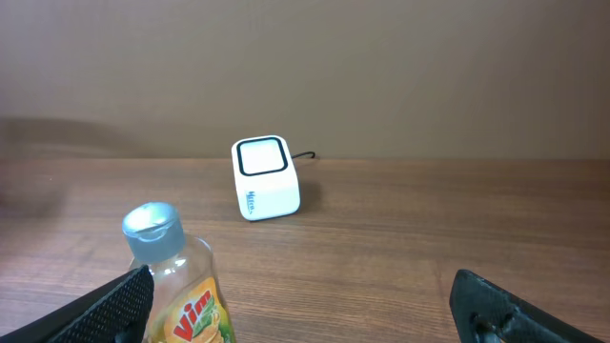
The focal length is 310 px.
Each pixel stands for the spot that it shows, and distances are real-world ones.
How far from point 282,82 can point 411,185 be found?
0.300m

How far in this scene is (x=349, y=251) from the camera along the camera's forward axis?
38.1 cm

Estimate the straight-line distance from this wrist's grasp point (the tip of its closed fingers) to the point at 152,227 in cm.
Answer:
11.4

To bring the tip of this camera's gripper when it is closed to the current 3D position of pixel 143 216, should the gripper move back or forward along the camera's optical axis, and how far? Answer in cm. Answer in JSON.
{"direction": "forward", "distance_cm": 8.3}

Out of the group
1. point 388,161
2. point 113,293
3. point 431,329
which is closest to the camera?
point 113,293

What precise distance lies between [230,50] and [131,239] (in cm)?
48.5

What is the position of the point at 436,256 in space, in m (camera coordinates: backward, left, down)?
(-0.358, -0.156, 0.100)

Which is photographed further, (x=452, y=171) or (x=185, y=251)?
(x=452, y=171)

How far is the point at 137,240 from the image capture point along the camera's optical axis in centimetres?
17.2

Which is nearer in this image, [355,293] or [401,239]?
[355,293]

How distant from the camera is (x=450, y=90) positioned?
21.05 inches

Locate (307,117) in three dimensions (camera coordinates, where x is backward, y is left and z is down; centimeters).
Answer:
(-60.9, -1.1, -10.4)

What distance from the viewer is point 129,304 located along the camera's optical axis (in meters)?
0.082

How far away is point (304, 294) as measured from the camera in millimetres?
324

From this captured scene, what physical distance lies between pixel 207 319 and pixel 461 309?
0.168 m

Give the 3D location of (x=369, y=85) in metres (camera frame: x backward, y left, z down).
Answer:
(-0.558, -0.122, -0.154)

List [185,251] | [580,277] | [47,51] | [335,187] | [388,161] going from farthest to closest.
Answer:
[47,51] > [388,161] > [335,187] > [580,277] > [185,251]

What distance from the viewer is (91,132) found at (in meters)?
0.730

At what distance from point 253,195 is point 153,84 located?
38.0cm

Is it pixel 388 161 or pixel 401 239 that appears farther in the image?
pixel 388 161

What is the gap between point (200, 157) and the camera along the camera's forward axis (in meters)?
0.700

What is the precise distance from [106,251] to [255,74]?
38.4cm

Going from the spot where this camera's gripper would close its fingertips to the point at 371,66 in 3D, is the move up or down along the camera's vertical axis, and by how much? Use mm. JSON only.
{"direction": "up", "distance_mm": 219}

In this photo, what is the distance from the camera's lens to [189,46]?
1.933 ft

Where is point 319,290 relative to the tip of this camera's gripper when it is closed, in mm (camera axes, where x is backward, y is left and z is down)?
(-233, -19, 92)

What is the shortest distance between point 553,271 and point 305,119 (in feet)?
1.440

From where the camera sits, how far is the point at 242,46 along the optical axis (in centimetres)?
57.0
